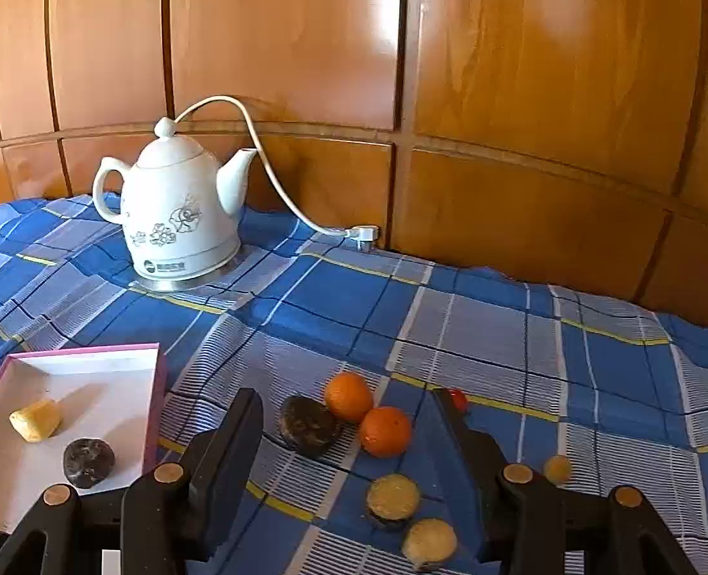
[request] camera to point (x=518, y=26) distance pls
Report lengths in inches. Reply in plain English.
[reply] The camera sees point (x=518, y=26) at a depth of 13.9 in.
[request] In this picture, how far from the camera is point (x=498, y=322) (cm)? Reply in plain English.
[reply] The distance between the lens and point (x=498, y=322) is 42.4 cm.
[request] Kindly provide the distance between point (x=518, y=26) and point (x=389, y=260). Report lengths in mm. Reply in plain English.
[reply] distance from point (x=518, y=26) to point (x=389, y=260) is roughly 346 mm
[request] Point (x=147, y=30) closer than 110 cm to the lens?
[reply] Yes.
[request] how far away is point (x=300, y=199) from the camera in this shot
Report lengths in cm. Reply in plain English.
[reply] Along the camera's viewing axis, point (x=300, y=199) is 57.2 cm out.
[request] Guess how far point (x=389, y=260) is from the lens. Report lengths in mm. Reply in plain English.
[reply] Point (x=389, y=260) sits 520 mm from the camera.
